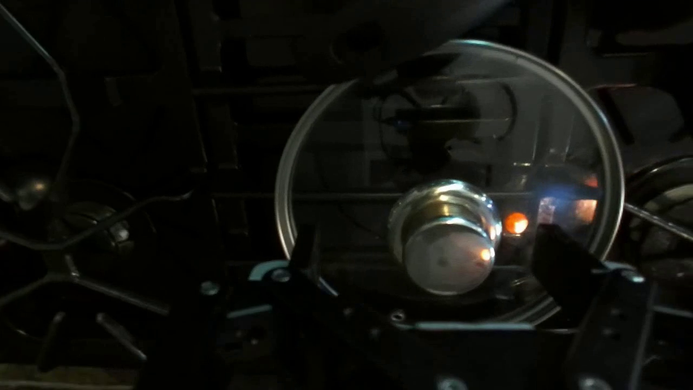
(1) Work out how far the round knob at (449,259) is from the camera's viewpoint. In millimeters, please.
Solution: 189 millimeters.
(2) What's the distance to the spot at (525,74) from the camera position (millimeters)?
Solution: 200 millimeters.
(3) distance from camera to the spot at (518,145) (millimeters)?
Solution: 247 millimeters.
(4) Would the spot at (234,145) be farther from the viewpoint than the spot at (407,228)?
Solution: Yes.
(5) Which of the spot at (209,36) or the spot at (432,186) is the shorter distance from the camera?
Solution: The spot at (432,186).
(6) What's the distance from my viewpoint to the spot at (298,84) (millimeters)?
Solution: 222 millimeters.
